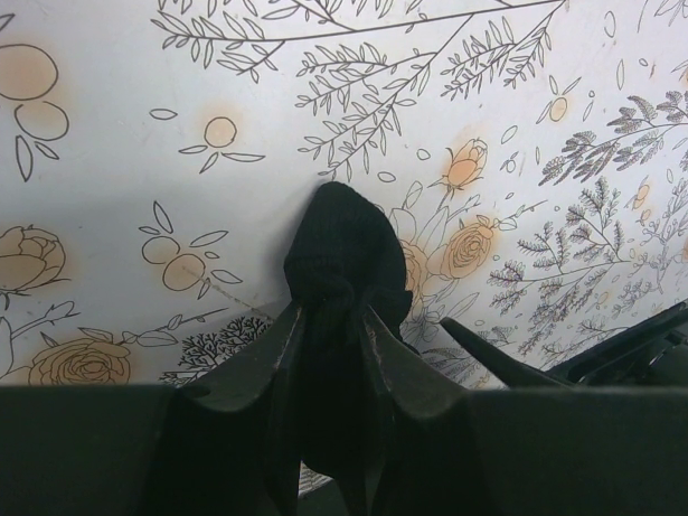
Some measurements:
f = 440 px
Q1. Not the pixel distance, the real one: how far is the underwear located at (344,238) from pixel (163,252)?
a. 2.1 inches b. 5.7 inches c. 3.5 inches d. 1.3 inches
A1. a

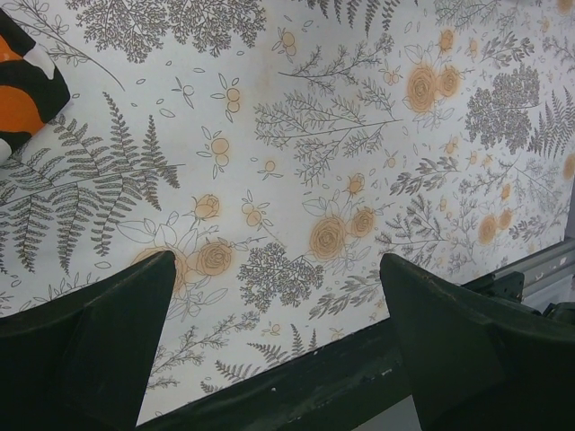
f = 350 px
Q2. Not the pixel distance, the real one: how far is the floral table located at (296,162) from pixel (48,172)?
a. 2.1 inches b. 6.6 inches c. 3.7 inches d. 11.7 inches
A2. b

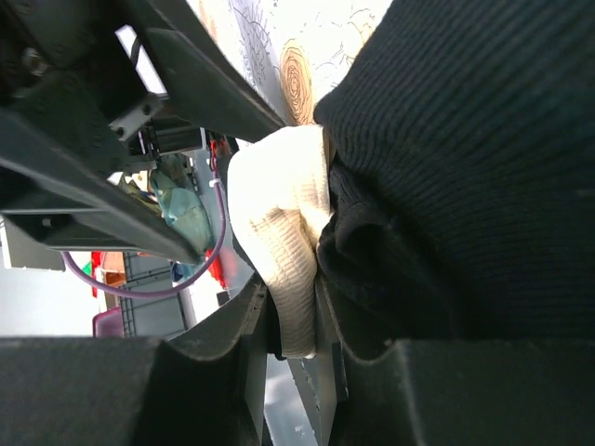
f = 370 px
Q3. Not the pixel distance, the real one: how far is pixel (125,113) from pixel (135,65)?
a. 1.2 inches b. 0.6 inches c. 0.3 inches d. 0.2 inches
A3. a

